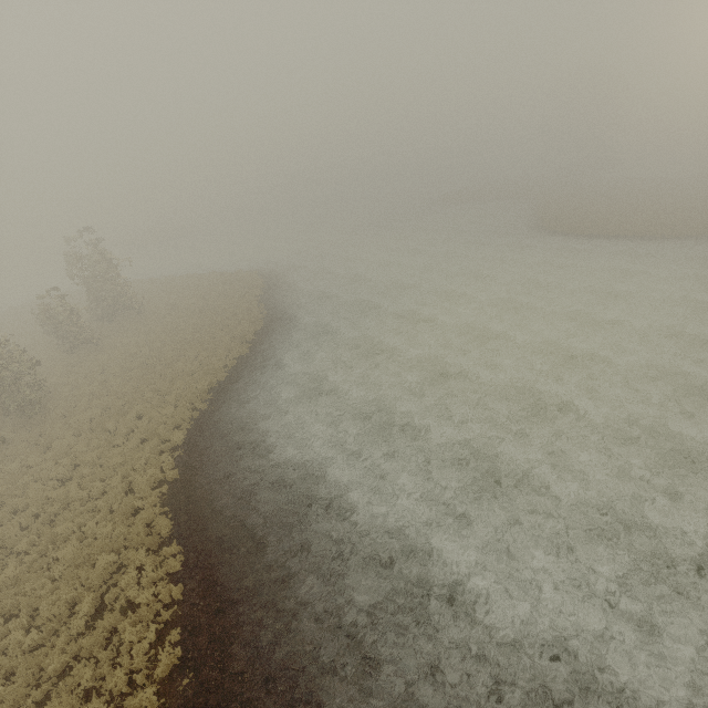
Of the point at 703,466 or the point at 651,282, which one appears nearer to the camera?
the point at 703,466

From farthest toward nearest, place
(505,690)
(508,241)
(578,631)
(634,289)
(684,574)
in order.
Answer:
(508,241) > (634,289) > (684,574) > (578,631) > (505,690)

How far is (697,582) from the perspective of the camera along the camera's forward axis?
32.8ft

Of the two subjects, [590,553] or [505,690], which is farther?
[590,553]

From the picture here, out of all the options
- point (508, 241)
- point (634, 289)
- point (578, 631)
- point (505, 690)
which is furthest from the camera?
point (508, 241)

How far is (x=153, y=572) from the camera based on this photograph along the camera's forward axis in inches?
464

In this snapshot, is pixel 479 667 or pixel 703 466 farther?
pixel 703 466

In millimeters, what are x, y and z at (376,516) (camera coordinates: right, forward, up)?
(819, 12781, -5851)

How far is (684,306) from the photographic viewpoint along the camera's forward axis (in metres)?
23.7

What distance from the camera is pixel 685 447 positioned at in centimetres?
1405

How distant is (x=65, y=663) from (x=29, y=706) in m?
0.93

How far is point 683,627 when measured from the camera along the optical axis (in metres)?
9.16

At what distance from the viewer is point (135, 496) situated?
46.9 feet

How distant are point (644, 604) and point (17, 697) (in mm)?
16649

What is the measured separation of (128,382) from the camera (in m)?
22.1

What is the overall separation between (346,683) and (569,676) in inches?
213

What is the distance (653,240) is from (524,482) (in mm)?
34866

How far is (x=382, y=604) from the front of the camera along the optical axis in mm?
10297

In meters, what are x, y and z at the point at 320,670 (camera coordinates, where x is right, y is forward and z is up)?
(-0.87, 9.11, -8.16)
